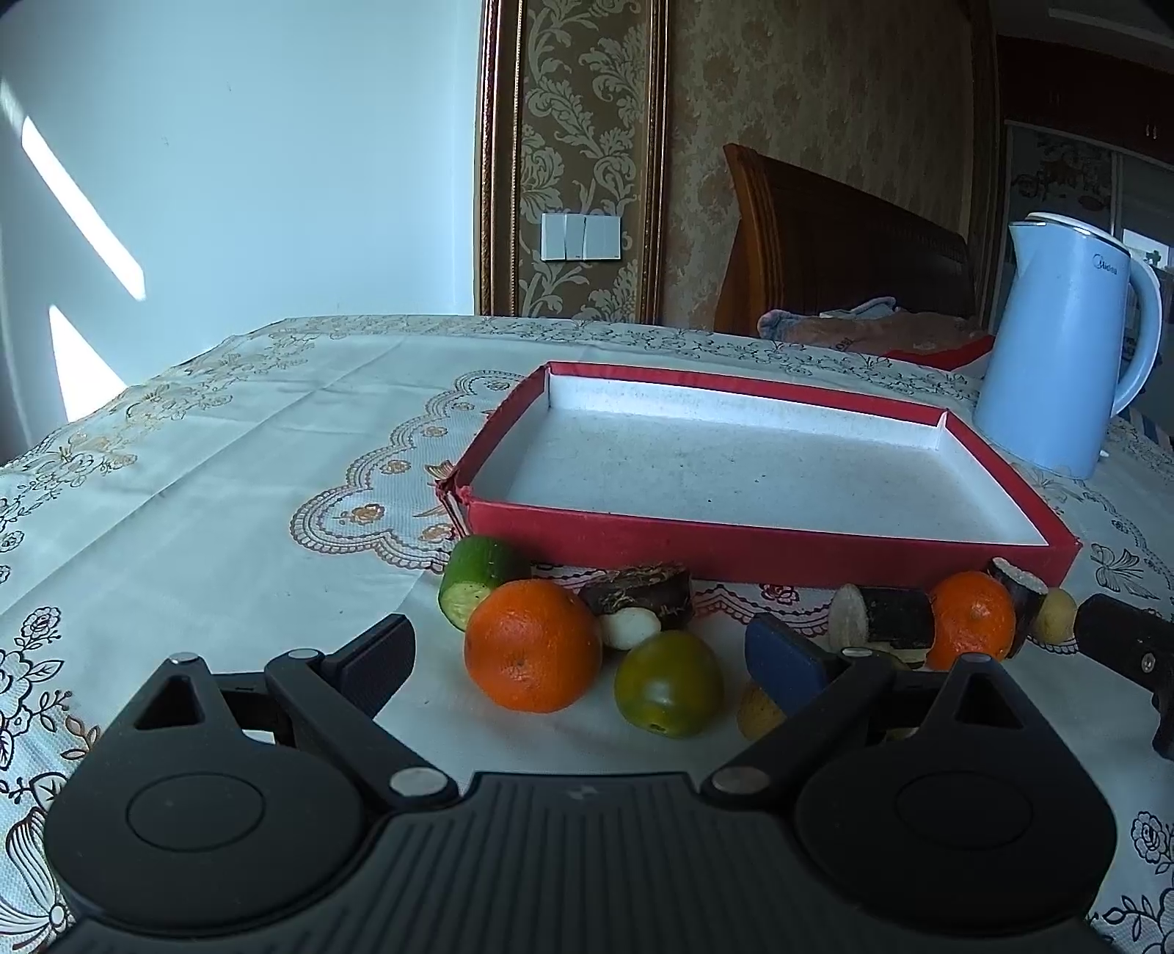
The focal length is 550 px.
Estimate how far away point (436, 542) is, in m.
0.249
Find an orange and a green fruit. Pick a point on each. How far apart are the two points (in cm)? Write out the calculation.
Orange: pixel (532, 641), depth ~ 15.6 cm
Green fruit: pixel (670, 690), depth ~ 15.5 cm
Difference in the image plane ~ 4.4 cm
Depth difference = 15.6 - 15.5 = 0.1 cm
Total distance = sqrt(difference in the image plane**2 + depth difference**2) = sqrt(4.4**2 + 0.1**2) = 4.4 cm
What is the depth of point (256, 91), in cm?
59.3
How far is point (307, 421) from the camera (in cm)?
37.3
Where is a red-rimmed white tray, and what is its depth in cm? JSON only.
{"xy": [596, 465], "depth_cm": 32.4}
